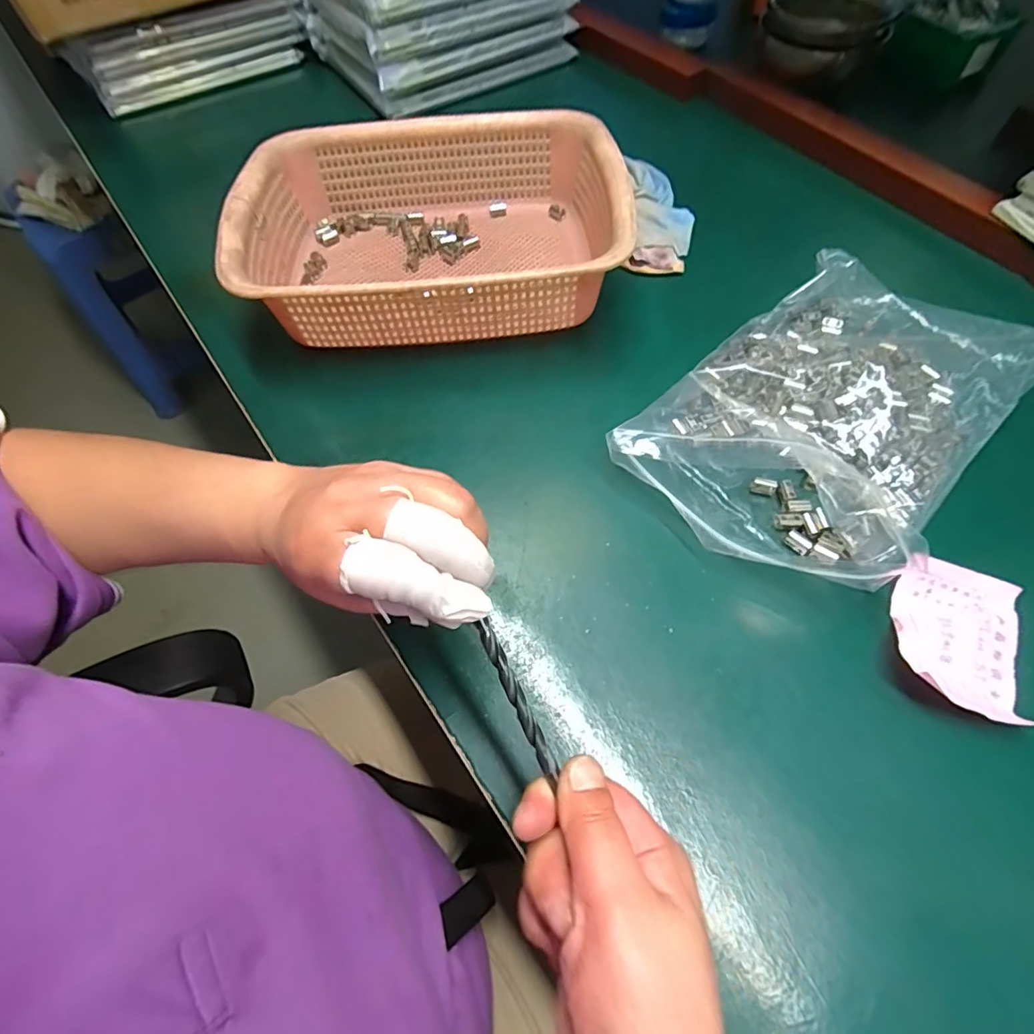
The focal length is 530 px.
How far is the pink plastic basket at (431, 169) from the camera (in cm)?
42.3
